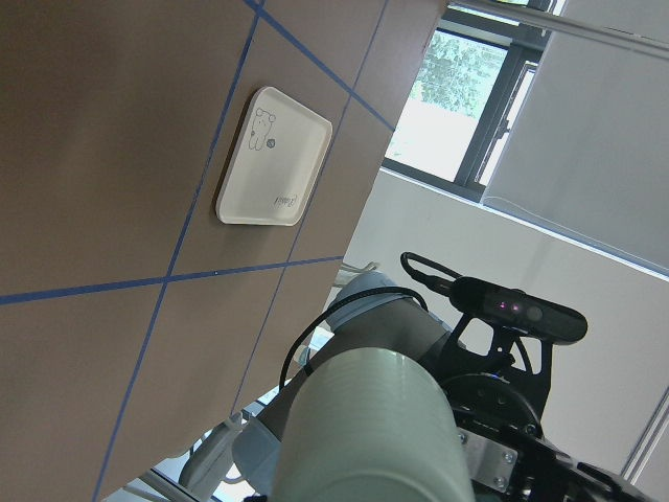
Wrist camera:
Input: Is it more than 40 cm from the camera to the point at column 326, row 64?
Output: Yes
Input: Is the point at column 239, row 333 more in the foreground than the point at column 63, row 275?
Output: No
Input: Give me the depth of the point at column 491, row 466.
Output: 24.6 cm
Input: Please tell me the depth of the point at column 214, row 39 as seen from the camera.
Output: 60.0 cm
